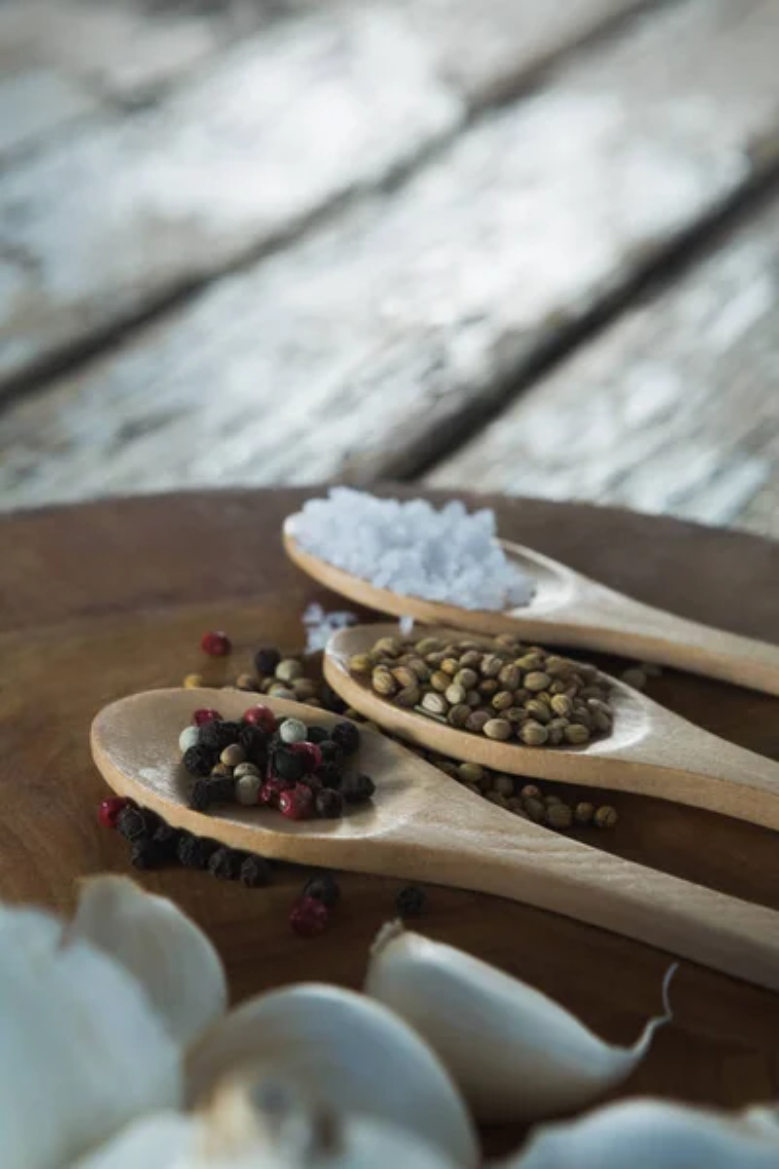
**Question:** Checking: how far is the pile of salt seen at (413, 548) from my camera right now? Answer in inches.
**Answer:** 12.4 in

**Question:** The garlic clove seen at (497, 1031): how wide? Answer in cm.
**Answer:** 1.3 cm

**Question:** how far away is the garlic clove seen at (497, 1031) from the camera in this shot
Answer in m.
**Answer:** 0.220 m

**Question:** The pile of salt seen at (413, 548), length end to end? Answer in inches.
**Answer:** 1.4 in

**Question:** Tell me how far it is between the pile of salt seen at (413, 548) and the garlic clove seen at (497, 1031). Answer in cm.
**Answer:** 10.7 cm

